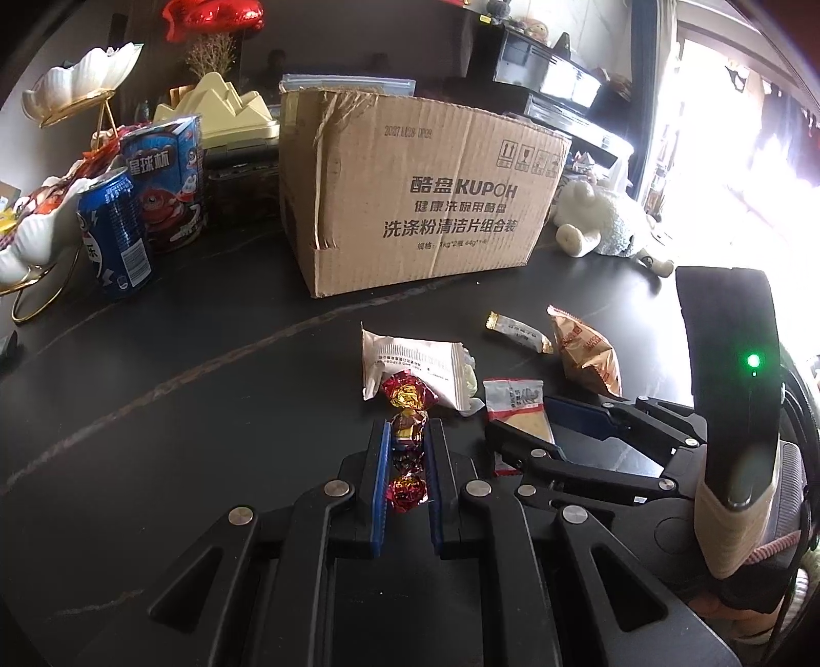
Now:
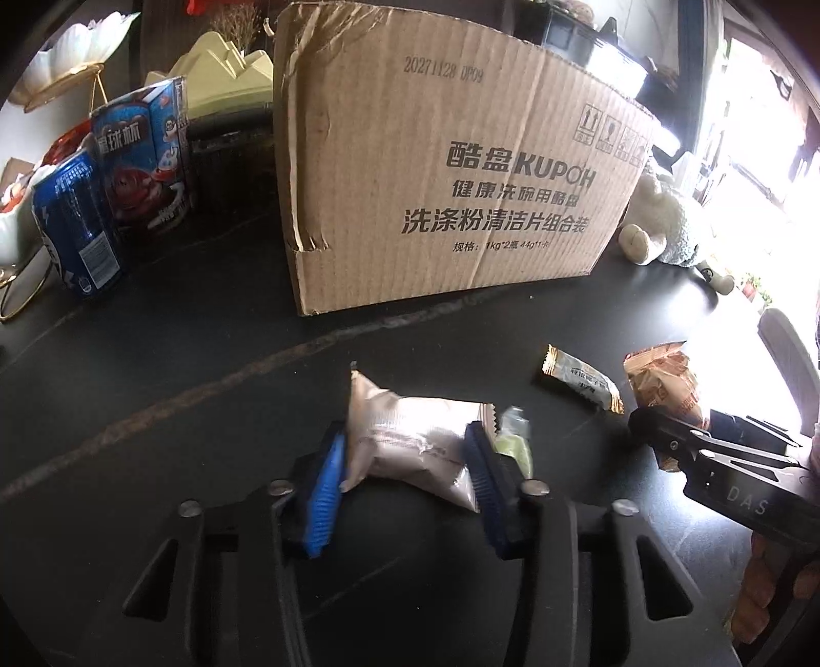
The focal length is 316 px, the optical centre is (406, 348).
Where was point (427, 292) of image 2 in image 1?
[400, 280]
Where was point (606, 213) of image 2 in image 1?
[531, 215]
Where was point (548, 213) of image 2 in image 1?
[483, 219]
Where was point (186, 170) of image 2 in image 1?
[202, 194]
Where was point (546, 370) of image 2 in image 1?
[489, 326]
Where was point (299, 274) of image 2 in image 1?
[315, 266]
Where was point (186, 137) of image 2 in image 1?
[202, 166]
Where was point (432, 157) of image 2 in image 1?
[402, 187]
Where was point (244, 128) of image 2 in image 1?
[249, 160]
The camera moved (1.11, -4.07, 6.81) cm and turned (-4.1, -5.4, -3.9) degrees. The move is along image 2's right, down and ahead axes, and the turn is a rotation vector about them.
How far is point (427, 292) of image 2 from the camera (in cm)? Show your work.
In image 1: (400, 280)
Lens distortion: small
With the camera's turn undone = (400, 280) rotated by (4.1, 5.4, 3.9) degrees = (436, 256)
Parallax in y = 256 − 292 = -36 px
Pixels from centre = 256 − 348 = -92 px
Depth = (focal length × move down − pixels from centre × move ahead) ÷ parallax = (316 × (-4.07) − (-92) × 6.81) ÷ (-36) = (-1286.12 − (-626.52)) ÷ (-36) = -659.6 ÷ (-36) = 18.3 cm
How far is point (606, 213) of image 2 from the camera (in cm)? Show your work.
In image 1: (531, 215)
Lens distortion: too large to triangulate
Depth ≈ 17.4 cm
